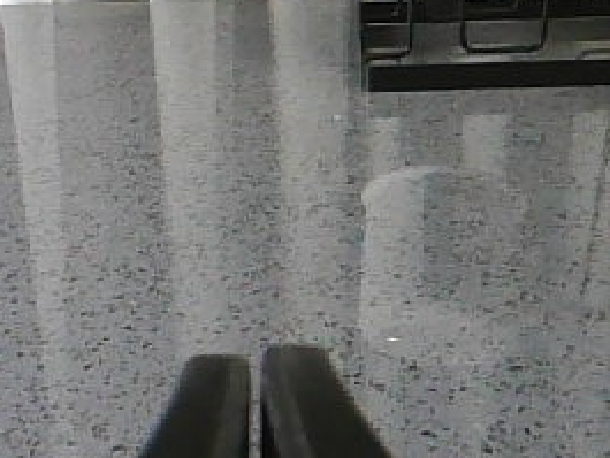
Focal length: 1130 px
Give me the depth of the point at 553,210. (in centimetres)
About 45.0 centimetres from the camera.
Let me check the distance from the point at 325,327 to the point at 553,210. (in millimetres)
I'd say 122 millimetres.
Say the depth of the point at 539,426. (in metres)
I'd estimate 0.328 metres.
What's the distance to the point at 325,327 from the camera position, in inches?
The depth is 15.0 inches.
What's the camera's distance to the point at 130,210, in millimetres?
The depth is 467 millimetres.
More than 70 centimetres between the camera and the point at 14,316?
No.
